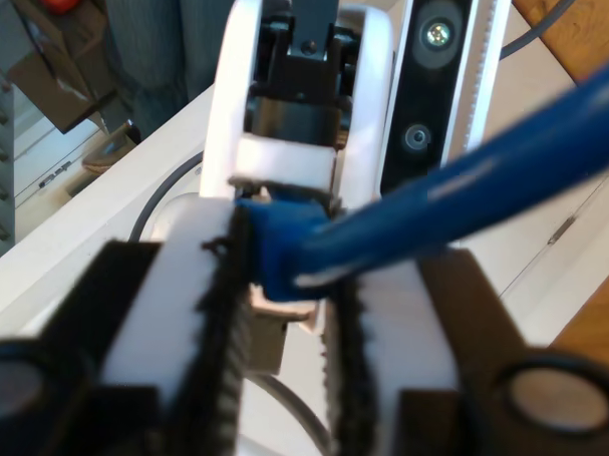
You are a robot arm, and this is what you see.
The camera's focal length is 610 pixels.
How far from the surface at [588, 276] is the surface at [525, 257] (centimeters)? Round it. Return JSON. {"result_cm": 21}
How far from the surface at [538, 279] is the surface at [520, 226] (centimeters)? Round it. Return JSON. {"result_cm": 16}
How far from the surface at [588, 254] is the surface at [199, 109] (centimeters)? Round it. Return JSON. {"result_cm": 121}
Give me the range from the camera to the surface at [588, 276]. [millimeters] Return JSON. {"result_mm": 1813}
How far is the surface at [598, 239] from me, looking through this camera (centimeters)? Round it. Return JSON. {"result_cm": 183}
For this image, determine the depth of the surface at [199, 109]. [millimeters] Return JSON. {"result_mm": 1406}
